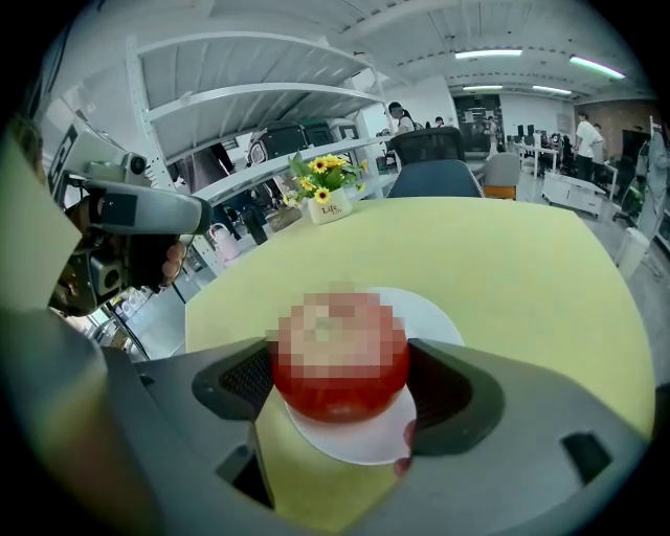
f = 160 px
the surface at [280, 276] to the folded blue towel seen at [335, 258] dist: not found
